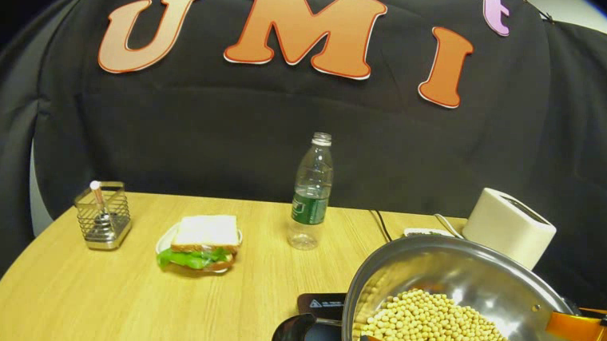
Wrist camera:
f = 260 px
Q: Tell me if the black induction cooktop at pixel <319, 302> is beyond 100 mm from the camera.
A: Yes
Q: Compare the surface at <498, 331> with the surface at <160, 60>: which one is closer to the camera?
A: The surface at <498, 331>
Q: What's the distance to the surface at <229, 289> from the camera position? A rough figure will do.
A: ~313 mm
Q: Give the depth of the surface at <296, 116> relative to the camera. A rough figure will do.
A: ~626 mm
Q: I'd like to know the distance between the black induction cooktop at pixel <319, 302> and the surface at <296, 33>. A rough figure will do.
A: ~627 mm
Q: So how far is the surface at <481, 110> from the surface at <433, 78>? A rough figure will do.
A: ~177 mm
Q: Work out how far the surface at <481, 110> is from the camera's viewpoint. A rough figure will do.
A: ~583 mm
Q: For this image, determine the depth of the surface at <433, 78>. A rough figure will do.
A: ~574 mm
